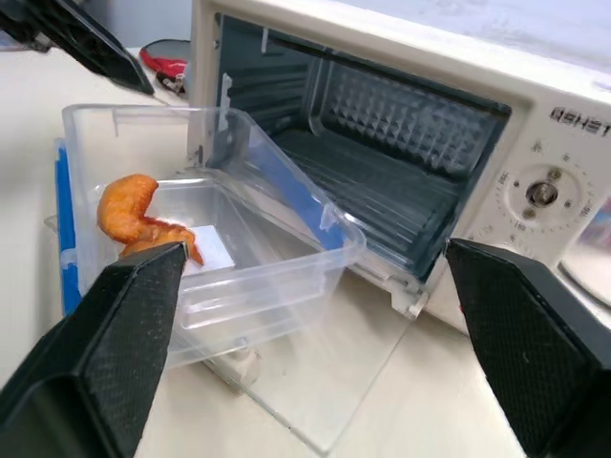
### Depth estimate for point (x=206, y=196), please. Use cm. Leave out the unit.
36.2

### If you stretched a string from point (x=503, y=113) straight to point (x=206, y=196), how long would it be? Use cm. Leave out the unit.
25.5

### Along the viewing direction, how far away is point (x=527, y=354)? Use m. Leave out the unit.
0.067

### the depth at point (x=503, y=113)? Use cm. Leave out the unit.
22.8

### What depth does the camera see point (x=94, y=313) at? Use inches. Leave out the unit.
2.5

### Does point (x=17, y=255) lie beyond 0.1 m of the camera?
yes

